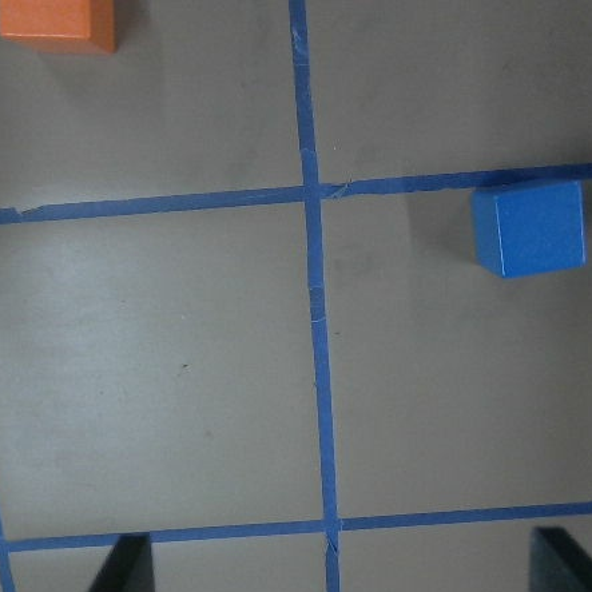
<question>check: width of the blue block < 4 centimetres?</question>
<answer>No.</answer>
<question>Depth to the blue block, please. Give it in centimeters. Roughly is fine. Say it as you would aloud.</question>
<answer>Thirty-five centimetres.</answer>
